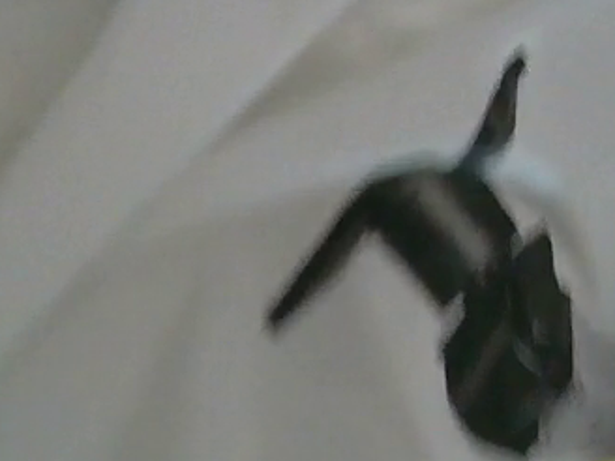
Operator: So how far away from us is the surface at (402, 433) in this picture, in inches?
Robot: 9.1 inches from the camera.
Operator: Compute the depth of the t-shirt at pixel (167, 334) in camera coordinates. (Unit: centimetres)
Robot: Roughly 20.6 centimetres from the viewpoint.
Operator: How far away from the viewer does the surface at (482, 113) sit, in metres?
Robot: Approximately 0.228 metres.
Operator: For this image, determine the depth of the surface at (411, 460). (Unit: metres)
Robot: About 0.233 metres from the camera.
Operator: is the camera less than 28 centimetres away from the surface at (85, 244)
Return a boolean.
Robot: true
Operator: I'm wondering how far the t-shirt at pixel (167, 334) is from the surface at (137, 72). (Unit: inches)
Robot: Straight line: 2.9 inches.
